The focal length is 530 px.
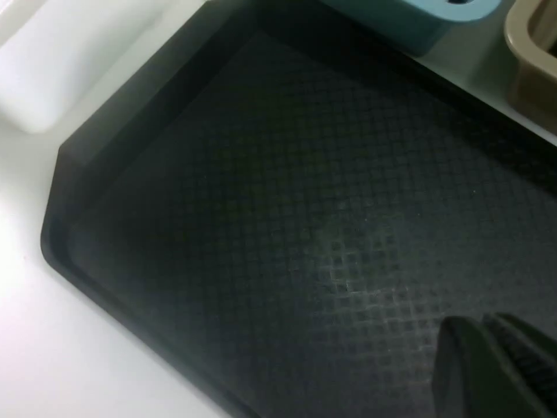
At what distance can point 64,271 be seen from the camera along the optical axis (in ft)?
1.25

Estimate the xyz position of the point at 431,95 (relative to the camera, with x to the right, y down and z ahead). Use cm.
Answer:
(12.6, -9.3, 43.4)

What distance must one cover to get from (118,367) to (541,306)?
298 mm

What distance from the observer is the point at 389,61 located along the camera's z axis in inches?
17.32

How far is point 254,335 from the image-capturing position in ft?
1.20

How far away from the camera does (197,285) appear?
378 millimetres

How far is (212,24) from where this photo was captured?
424mm

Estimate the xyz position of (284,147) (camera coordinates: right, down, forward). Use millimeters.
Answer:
(4, -49, 417)

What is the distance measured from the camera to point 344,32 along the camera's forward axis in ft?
1.47

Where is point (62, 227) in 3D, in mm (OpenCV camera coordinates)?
(-159, 14, 392)

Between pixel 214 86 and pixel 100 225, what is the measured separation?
0.475ft

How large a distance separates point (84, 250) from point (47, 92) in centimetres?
11.8

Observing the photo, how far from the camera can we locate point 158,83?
0.40m

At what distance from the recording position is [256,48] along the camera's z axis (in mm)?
450

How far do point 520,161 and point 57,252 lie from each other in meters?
0.36

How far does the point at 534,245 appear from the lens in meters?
0.39

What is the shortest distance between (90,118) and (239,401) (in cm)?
22.9

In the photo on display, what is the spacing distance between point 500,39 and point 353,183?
18.9 cm
